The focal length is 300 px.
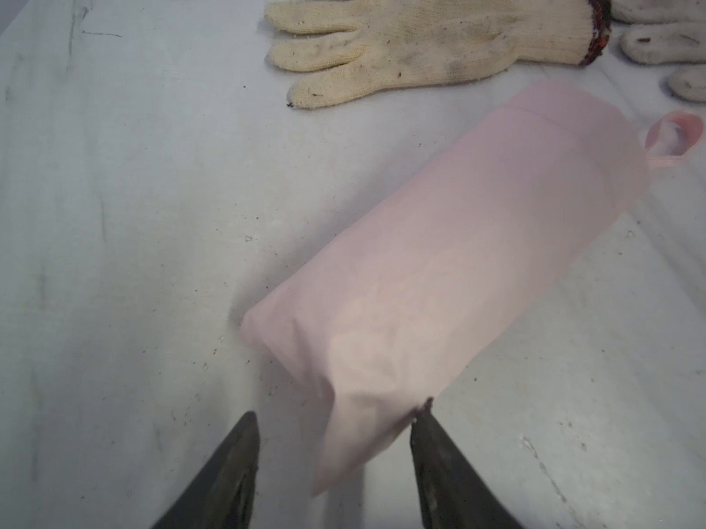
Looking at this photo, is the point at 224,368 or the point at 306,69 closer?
the point at 224,368

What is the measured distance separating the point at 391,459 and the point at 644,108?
0.743ft

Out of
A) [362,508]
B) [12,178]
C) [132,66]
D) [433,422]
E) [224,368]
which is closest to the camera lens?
[433,422]

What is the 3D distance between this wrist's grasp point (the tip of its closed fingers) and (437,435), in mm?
30

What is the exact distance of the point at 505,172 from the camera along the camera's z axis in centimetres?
11.7

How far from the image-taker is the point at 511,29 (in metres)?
0.192

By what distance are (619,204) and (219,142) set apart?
0.669 ft

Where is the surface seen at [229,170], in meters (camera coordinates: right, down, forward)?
(-0.074, -0.052, 0.174)

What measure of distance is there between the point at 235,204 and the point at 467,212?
0.122 metres

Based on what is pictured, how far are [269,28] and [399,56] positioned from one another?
0.343 feet

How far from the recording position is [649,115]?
17.5 cm

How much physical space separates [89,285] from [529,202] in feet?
0.689

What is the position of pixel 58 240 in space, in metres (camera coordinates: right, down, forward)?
(-0.166, -0.012, 0.161)

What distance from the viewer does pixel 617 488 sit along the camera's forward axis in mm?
114

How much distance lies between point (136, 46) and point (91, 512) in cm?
27.8

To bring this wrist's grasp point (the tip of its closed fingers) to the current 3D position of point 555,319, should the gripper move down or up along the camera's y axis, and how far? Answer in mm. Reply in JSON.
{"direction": "up", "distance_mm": 26}

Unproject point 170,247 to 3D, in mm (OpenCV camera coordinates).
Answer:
(-99, -9, 157)

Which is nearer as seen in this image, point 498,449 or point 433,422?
point 433,422

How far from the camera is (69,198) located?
0.171 m

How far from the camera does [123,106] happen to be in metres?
0.197

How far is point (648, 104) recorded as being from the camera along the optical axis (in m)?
0.178

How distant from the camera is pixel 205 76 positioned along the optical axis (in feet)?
0.668

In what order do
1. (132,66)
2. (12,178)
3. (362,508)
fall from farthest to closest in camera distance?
(132,66) > (12,178) > (362,508)

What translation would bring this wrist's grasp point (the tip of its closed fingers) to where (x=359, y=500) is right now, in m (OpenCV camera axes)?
(0.006, 0.035, 0.019)

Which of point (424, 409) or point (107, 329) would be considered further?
point (107, 329)

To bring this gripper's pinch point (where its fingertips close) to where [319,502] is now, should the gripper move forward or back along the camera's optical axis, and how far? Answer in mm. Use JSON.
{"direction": "forward", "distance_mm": 19}

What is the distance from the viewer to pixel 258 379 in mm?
132
